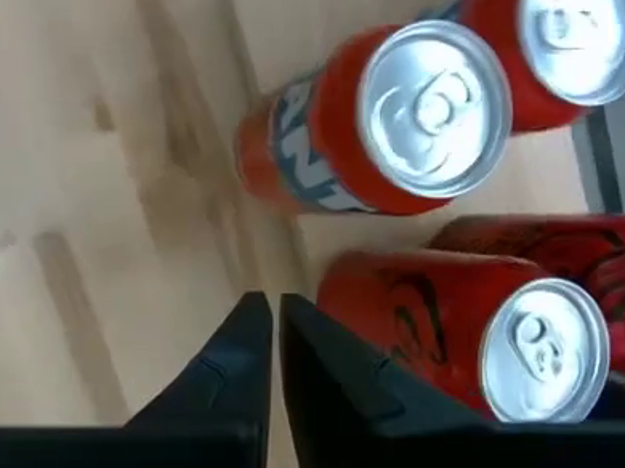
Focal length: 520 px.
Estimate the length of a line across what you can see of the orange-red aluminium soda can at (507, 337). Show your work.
Physical size ≈ 12.6 cm
Opposite edges: (342, 255), (603, 385)
Apparent size = √((603 - 342)² + (385 - 255)²) = 292 px
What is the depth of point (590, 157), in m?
1.453
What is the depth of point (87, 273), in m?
0.293
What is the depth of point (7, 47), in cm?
27.8
